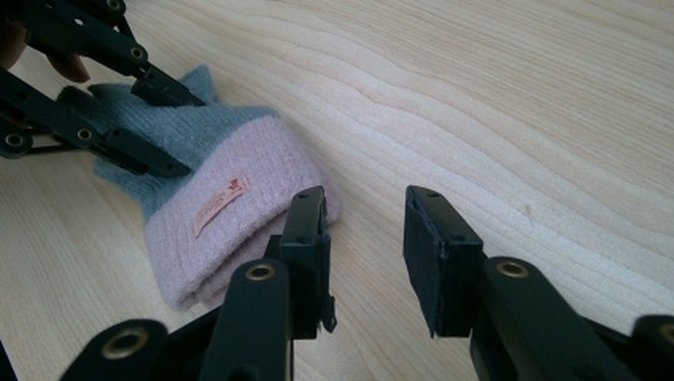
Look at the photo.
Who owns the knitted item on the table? Can't tell from the photo.
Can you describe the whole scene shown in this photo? A knitted blue-grey glove with a pinkish-lilac cuff lies on a pale wood-grain surface. Black gripper jaws reach in from the bottom, and another black gripper is at the glove from the upper left. Part of a person's hand is visible at the left edge.
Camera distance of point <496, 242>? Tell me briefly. About 0.150 m.
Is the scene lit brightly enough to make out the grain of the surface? Yes, the grain is clearly visible.
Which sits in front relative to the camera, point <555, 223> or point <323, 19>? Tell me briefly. Going with point <555, 223>.
